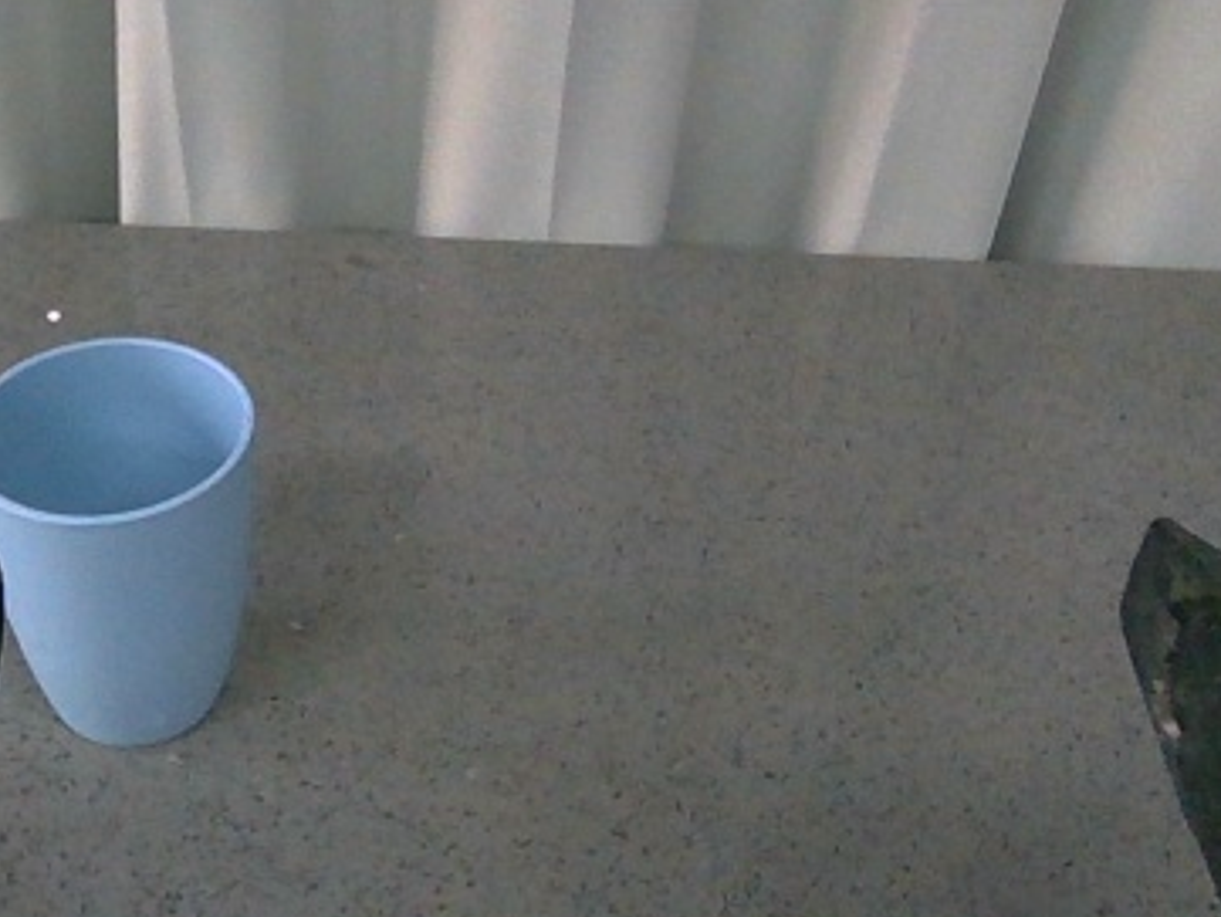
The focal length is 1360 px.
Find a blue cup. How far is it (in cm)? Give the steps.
Pixel: (106, 451)
Edges: (106, 340), (106, 742)
Apparent span = 742 − 340 = 402 px
True span ≈ 11.9 cm
Depth = focal length × true span / apparent span = 1360 × 11.9 / 402 = 40.3 cm
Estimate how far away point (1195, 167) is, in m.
0.63
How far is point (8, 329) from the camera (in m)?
0.60
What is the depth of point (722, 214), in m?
0.69
